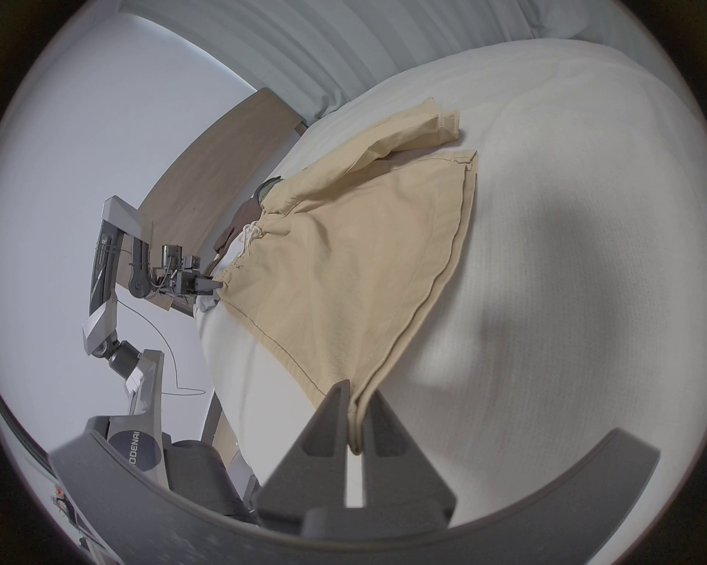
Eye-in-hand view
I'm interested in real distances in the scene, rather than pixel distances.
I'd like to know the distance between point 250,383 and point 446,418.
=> Roughly 22.5 centimeters in a straight line.
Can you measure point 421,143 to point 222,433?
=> I'd say 163.2 centimeters.
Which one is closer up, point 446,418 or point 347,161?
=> Point 446,418 is nearer.
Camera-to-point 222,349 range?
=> It's roughly 30.7 centimeters from the lens.
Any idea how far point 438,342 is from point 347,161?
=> The distance is about 21.0 centimeters.
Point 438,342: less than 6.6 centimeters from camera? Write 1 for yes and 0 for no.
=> 0
